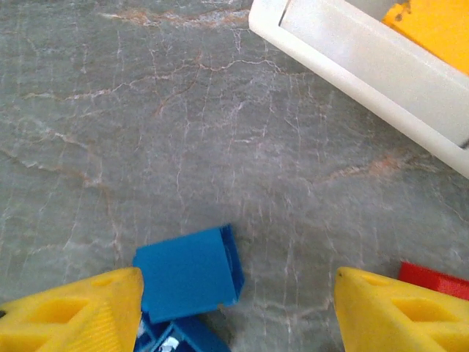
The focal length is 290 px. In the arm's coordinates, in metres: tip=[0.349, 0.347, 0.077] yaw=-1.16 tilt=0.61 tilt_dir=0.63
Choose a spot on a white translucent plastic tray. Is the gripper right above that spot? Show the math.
White translucent plastic tray: at (338, 38)
Spot straight below the gripper: (255, 256)
Error right in the picture ≈ 0.039 m
Error up in the picture ≈ 0.092 m
Picture right, in the arm's axes = (cos(yaw), sin(yaw)) = (cos(-1.16), sin(-1.16)) = (0.399, -0.917)
Picture up, in the arm's axes = (-sin(yaw), cos(yaw)) = (0.917, 0.399)
Move = error right × picture right + error up × picture up = 0.039 × (0.399, -0.917) + 0.092 × (0.917, 0.399) = (0.100, 0.001) m
Goal = tip + move = (0.349, 0.347) + (0.100, 0.001) = (0.449, 0.348) m
Distance to move = √(0.100² + 0.001²) = 0.100 m
Lined up (within 0.02 m)? 0.100 ≥ 0.02, so no
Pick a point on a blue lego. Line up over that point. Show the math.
Blue lego: at (191, 271)
Spot straight below the gripper: (255, 256)
Error right in the picture ≈ -0.024 m
Error up in the picture ≈ -0.002 m
Picture right, in the arm's axes = (cos(yaw), sin(yaw)) = (cos(-1.16), sin(-1.16)) = (0.399, -0.917)
Picture up, in the arm's axes = (-sin(yaw), cos(yaw)) = (0.917, 0.399)
Move = error right × picture right + error up × picture up = -0.024 × (0.399, -0.917) + (-0.002) × (0.917, 0.399) = (-0.011, 0.021) m
Goal = tip + move = (0.349, 0.347) + (-0.011, 0.021) = (0.338, 0.368) m
Distance to move = √((-0.011)² + 0.021²) = 0.024 m
Lined up before moving (within 0.02 m)? 0.024 ≥ 0.02, so no
